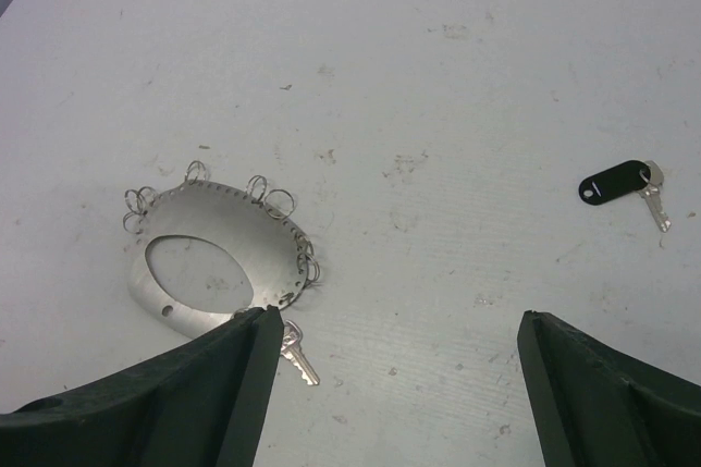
Cutting away the image from the top down, is the small key at (297, 359) gone before the silver-bladed key at (650, 193)? Answer: No
Camera's view: is leftward or rightward the way to push the small key at (297, 359) so it ends up touching the silver-bladed key at (650, 193)? Answer: Rightward
If I nudge the small key at (297, 359) away from the silver-bladed key at (650, 193), which way does it travel in the photo, right or left? Answer: Left
If this picture were rotated 90 degrees counterclockwise, which of the silver-bladed key at (650, 193) or the small key at (297, 359) would be further left? Answer: The silver-bladed key
